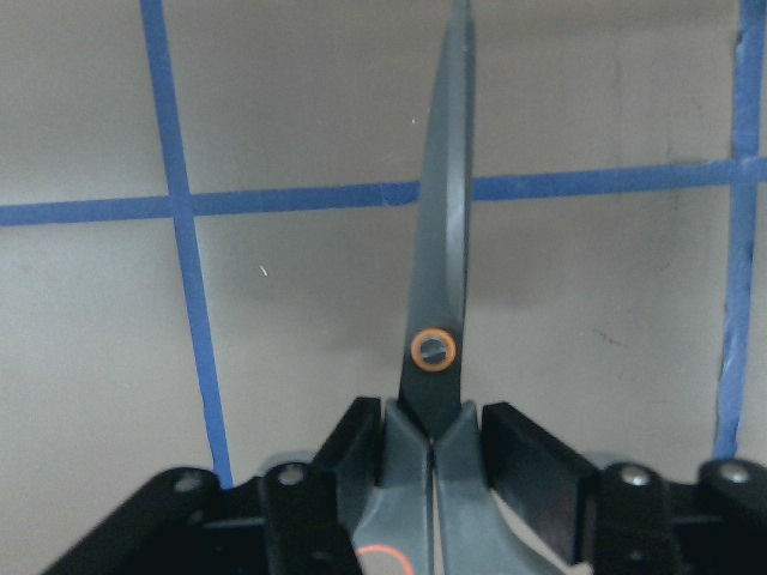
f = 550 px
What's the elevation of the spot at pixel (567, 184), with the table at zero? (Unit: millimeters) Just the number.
0

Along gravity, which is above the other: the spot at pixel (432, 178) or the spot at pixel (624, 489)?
spot at pixel (624, 489)

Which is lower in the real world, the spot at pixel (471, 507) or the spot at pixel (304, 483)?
spot at pixel (471, 507)

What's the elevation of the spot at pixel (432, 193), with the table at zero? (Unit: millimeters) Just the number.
90

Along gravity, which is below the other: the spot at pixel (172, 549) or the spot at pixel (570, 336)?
spot at pixel (570, 336)

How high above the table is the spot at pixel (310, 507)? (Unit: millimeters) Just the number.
151

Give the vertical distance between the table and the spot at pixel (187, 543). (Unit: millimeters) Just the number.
151

